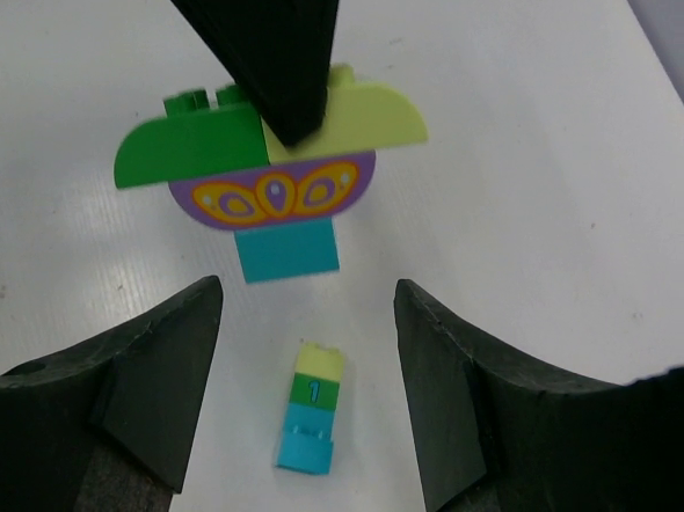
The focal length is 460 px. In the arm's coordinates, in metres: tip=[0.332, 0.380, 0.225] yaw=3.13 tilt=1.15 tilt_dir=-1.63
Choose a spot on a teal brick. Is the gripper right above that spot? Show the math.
Teal brick: at (286, 251)
Spot straight below the gripper: (287, 327)
Offset right in the picture ≈ -0.006 m
Offset up in the picture ≈ 0.011 m
Picture right, in the arm's axes = (cos(yaw), sin(yaw)) = (cos(3.13), sin(3.13)) = (-1.000, 0.012)
Picture up, in the arm's axes = (-sin(yaw), cos(yaw)) = (-0.012, -1.000)
Move = offset right * picture right + offset up * picture up = -0.006 * (-1.000, 0.012) + 0.011 * (-0.012, -1.000) = (0.006, -0.011) m
Goal = tip + move = (0.332, 0.380) + (0.006, -0.011) = (0.338, 0.369) m
Distance to move = sqrt(0.006^2 + (-0.011)^2) = 0.013 m
Lined up (within 0.02 m)? 0.013 < 0.02, so yes
